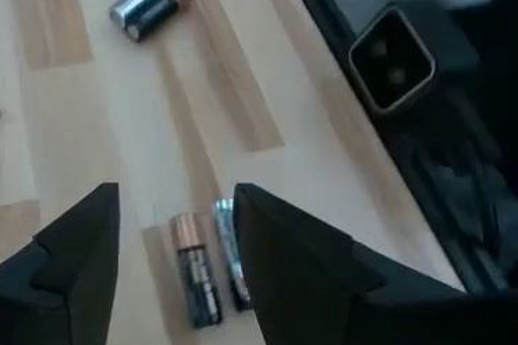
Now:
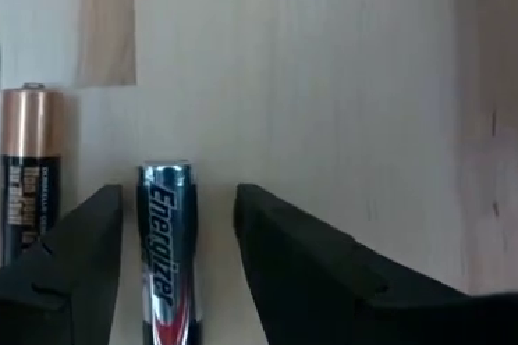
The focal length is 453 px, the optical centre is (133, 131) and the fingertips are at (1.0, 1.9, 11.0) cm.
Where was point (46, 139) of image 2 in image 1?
[197, 236]
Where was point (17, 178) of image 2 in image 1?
[193, 257]
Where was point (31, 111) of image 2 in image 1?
[187, 224]
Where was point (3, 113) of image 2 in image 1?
[172, 229]
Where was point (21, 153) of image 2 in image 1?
[189, 245]
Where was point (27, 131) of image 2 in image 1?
[188, 234]
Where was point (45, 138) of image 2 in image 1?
[197, 235]
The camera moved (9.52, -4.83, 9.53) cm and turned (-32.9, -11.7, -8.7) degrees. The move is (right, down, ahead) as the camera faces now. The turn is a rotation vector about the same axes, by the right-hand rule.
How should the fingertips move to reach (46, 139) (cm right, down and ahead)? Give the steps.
Match in image 1: (197, 236)
Lens distortion: small
Corrected for the turn = (197, 236) rotated by (32.9, 11.7, 8.7) degrees = (304, -16)
Disparity in x = 304 - 46 = 258 px
Pixels from centre = 304 - 133 = 171 px
Depth = (focal length · move right - pixels from centre · move ahead) / disparity = (453 · 9.52 - 171 · 9.53) / 258 = (4312.56 - 1629.63) / 258 = 2682.93 / 258 = 10.4 cm
Right of the camera = (x - centre x) · depth / focal length = (46 - 133) · 10.4 / 453 = -2.0 cm
Down from the camera = (y - centre y) · depth / focal length = (139 - 131) · 10.4 / 453 = 0.2 cm
From the fingertips = (right, down, depth) - fingertips = (-2.0, 0.2, 10.4) - (1.0, 1.9, 11.0) = (-3.0, -1.7, -0.6) cm
Is that point where the fingertips would close? no
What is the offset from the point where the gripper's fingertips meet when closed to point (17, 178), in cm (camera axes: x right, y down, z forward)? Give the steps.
Match in image 1: (193, 257)
Lens distortion: small
Corrected for the turn = (193, 257) rotated by (32.9, 11.7, 8.7) degrees = (293, 5)
Disparity in x = 293 - 17 = 276 px
Pixels from centre = 293 - 133 = 160 px
Depth = (focal length · move right - pixels from centre · move ahead) / disparity = (453 · 9.52 - 160 · 9.53) / 276 = (4312.56 - 1524.8) / 276 = 2787.76 / 276 = 10.1 cm
Right of the camera = (x - centre x) · depth / focal length = (17 - 133) · 10.1 / 453 = -2.6 cm
Down from the camera = (y - centre y) · depth / focal length = (178 - 131) · 10.1 / 453 = 1.0 cm
From the fingertips = (right, down, depth) - fingertips = (-2.6, 1.0, 10.1) - (1.0, 1.9, 11.0) = (-3.6, -0.9, -0.9) cm
Is that point where the fingertips would close? maybe
